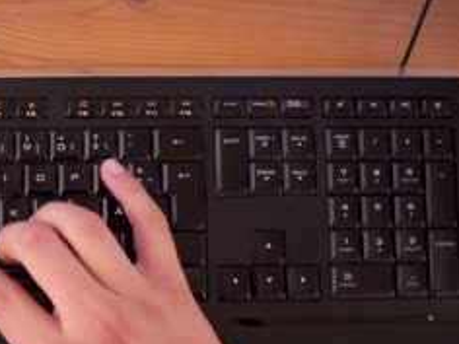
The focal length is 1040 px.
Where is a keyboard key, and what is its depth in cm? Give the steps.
Pixel: (444, 263)
Opposite edges: (444, 230), (446, 296)
Size in pixels = √((446 - 444)² + (296 - 230)²) = 66 px
Actual size ≈ 3.9 cm
Depth = focal length × actual size / size in pixels = 1040 × 3.9 / 66 = 61.5 cm
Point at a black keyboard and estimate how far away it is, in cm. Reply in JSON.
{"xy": [216, 158], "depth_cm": 61.2}
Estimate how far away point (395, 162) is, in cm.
61.2
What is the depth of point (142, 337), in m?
0.557
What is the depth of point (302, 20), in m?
0.655
